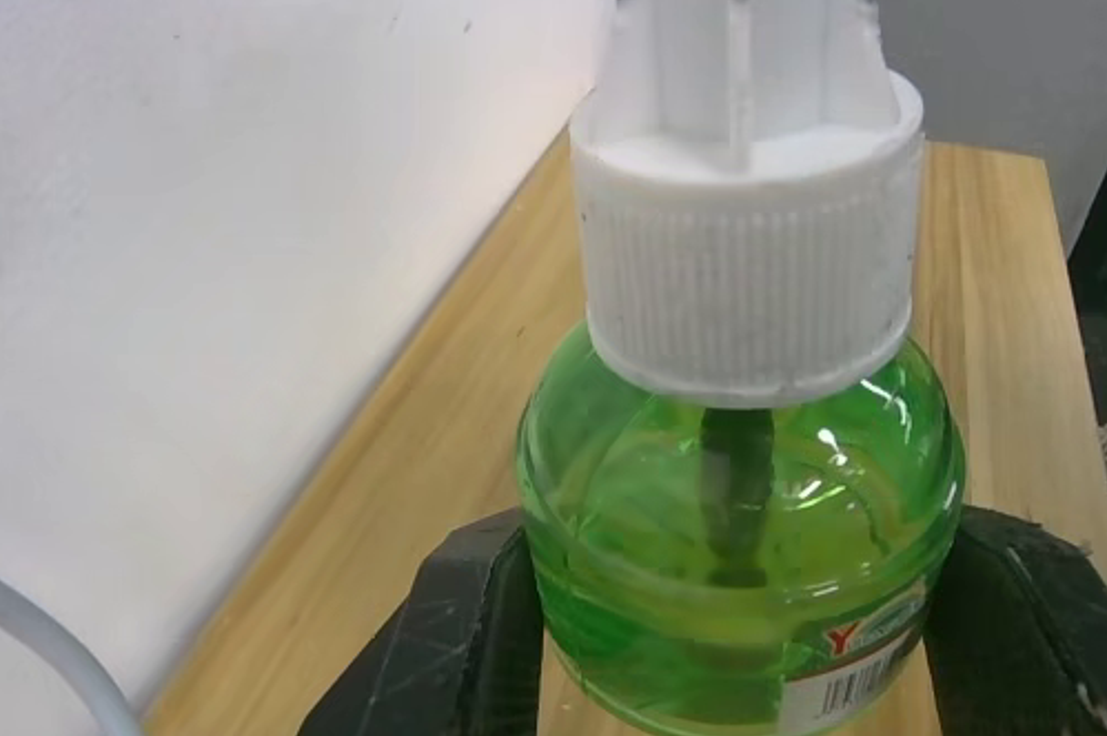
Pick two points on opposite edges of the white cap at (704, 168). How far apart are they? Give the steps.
True span ≈ 2.4 cm
Edge pixels: (575, 168), (919, 168)
Span in pixels = 919 - 575 = 344 px
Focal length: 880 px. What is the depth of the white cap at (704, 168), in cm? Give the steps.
Depth = focal length · true span / span in pixels = 880 · 2.4 / 344 = 6.1 cm
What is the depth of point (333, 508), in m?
0.323
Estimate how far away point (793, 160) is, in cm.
5.8
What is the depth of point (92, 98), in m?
0.208
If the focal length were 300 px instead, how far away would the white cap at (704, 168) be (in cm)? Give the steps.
Depth = focal length · true span / span in pixels = 300 · 2.4 / 344 = 2.1 cm
